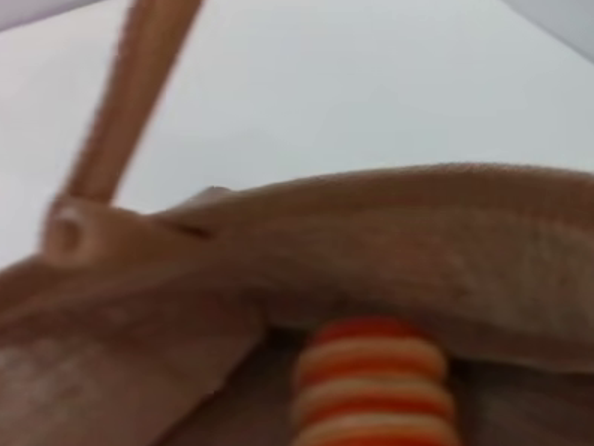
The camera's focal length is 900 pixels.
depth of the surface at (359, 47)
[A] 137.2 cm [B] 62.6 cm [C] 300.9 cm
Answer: [B] 62.6 cm
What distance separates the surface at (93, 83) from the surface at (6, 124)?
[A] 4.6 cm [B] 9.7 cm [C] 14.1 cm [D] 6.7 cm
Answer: [D] 6.7 cm
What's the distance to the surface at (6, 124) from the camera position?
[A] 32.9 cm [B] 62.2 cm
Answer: [B] 62.2 cm
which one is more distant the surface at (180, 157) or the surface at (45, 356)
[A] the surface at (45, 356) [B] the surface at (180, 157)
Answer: [B] the surface at (180, 157)
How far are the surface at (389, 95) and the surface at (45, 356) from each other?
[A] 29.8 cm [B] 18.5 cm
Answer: [A] 29.8 cm
